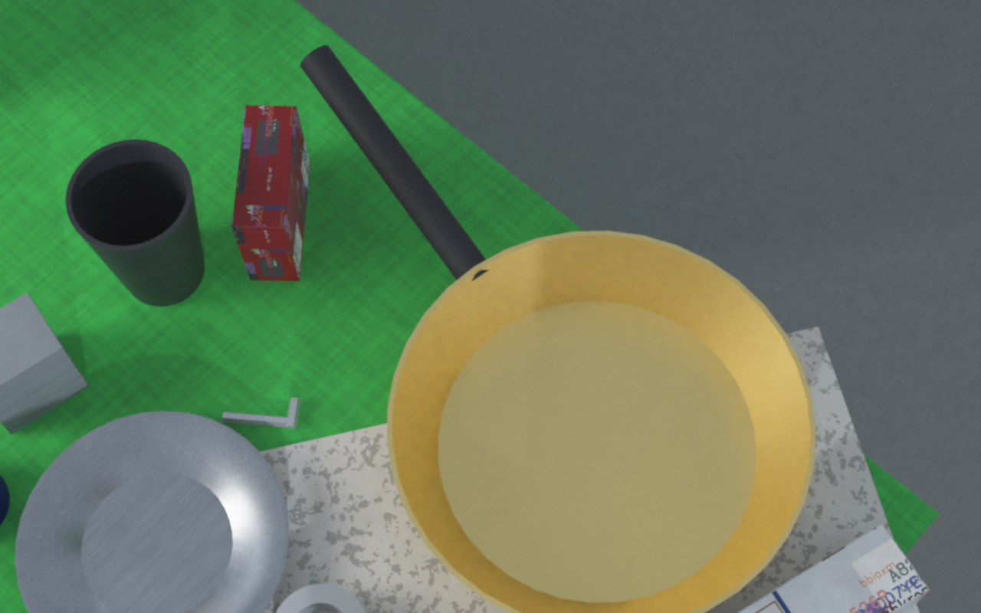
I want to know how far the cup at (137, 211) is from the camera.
I'd estimate 37.0 in.

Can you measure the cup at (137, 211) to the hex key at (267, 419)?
Around 5.9 in, point to point.

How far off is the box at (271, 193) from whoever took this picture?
Somewhere near 35.4 in.

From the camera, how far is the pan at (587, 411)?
The pan at (587, 411) sits about 36.0 in away.

